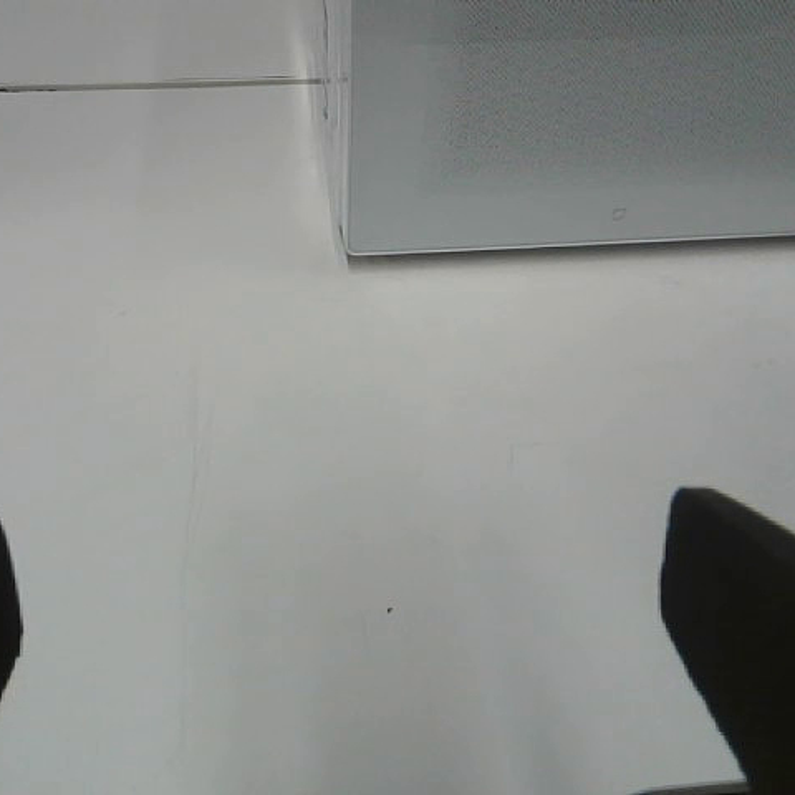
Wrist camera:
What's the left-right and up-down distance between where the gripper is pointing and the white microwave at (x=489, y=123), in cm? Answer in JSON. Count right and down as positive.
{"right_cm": 8.8, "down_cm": -3.3}
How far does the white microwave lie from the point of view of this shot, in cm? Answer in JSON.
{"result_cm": 46.7}
